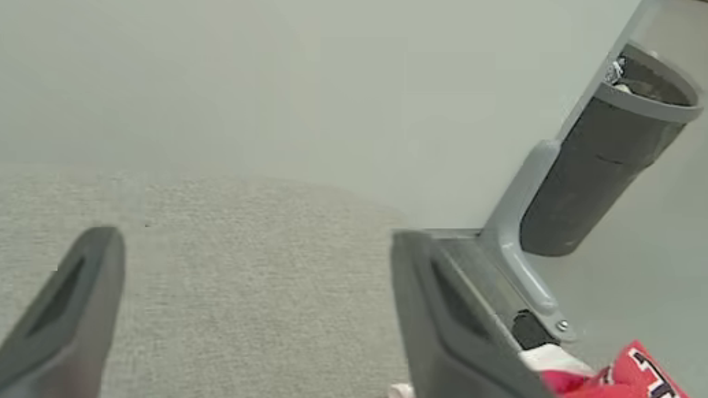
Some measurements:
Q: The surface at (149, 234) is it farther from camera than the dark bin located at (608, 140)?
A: no
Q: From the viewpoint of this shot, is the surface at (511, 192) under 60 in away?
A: yes
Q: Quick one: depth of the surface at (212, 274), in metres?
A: approximately 0.331 m
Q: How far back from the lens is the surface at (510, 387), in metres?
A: approximately 0.080 m
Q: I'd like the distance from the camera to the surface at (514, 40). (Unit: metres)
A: approximately 0.816 m
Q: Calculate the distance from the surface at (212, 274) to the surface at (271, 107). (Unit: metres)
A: approximately 0.403 m
